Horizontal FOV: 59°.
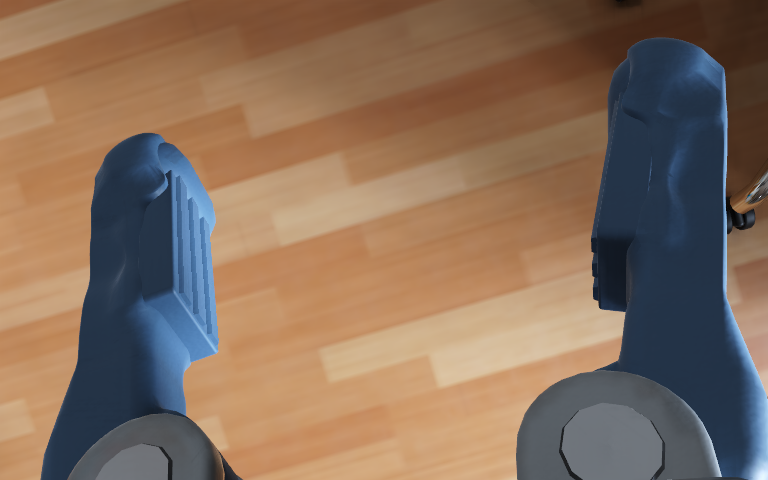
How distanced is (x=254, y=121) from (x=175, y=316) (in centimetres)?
96.7

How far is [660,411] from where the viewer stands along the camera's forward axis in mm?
65

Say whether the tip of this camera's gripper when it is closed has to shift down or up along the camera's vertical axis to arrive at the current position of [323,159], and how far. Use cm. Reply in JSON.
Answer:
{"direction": "up", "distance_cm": 10.4}

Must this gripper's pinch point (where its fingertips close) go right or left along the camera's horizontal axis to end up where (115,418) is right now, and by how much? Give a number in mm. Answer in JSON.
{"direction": "left", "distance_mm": 34}

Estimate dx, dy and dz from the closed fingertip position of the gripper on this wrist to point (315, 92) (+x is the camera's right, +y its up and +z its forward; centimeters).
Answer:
(-10.5, 20.5, 90.3)

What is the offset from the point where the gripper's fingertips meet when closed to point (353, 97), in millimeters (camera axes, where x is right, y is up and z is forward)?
(-48, 197, 902)

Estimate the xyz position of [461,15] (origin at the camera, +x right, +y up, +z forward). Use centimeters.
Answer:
(11.5, 33.4, 100.9)

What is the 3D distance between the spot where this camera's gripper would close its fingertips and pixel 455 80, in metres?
0.928

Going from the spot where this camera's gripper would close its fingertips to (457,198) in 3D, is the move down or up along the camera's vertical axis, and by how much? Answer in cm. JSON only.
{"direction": "up", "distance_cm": 4.5}

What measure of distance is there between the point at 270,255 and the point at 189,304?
96.1cm

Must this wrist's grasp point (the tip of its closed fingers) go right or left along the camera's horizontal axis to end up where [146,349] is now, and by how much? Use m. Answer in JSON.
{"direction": "left", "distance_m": 0.034}

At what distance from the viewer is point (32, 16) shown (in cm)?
102.7

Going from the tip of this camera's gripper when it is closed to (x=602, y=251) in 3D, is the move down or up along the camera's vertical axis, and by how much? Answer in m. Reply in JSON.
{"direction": "down", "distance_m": 0.020}

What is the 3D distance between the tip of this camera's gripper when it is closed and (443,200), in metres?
0.917

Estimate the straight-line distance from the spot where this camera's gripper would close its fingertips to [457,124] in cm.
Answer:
92.1

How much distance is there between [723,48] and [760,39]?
0.180 feet

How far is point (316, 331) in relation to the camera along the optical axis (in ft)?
3.466

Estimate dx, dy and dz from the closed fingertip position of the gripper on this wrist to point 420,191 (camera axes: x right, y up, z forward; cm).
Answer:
(5.4, 5.6, 91.1)

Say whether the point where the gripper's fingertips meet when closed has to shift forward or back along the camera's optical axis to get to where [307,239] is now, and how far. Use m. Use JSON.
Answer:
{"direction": "forward", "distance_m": 0.923}

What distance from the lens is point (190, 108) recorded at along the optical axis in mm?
1032
